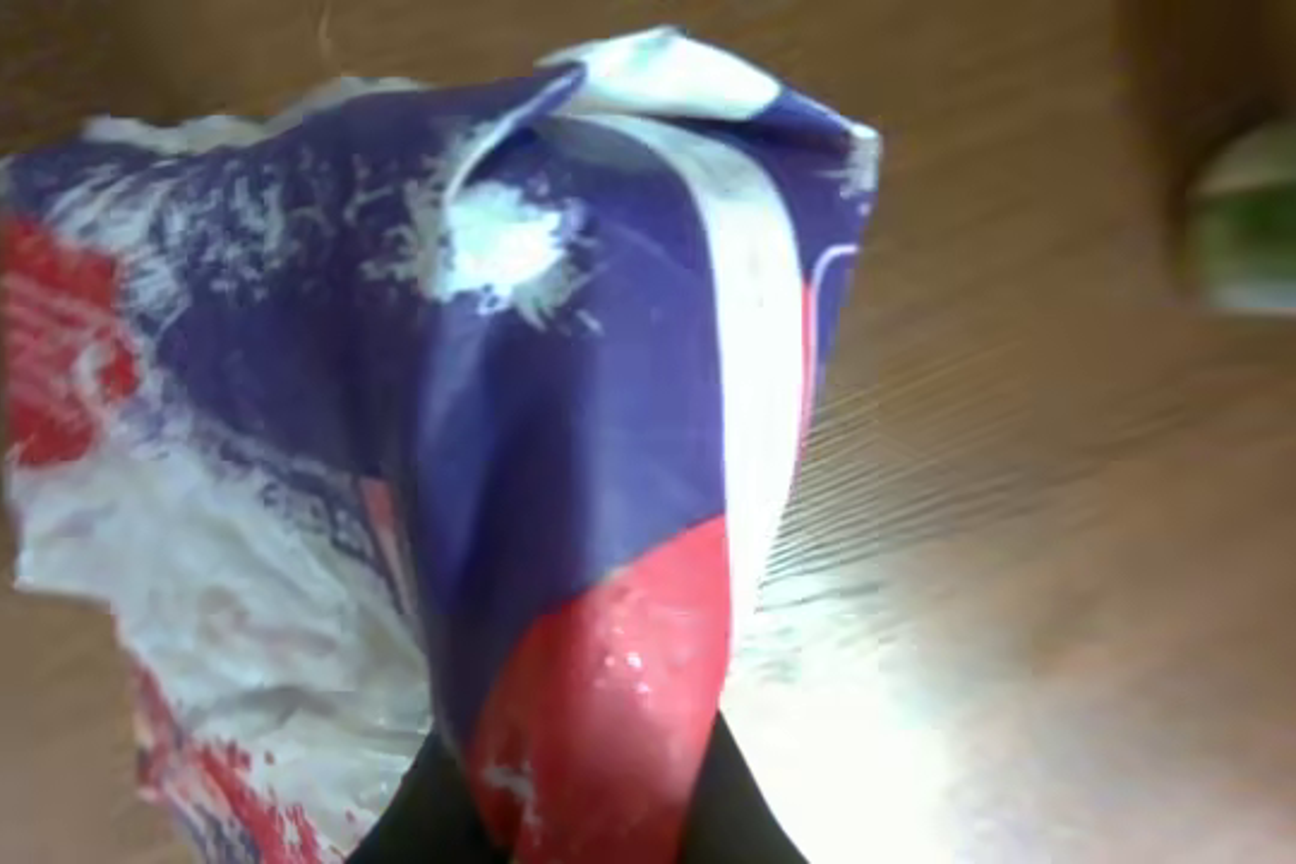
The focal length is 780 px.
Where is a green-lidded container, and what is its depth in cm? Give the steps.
Pixel: (1268, 193)
Opposite edges: (1263, 130), (1263, 313)
Span in pixels = 313 - 130 = 183 px
Actual span ≈ 6.3 cm
Distance from the camera = focal length * actual span / span in pixels = 780 * 6.3 / 183 = 26.9 cm
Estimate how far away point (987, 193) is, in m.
0.25
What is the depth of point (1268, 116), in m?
0.28
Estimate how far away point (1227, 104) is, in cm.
27.2
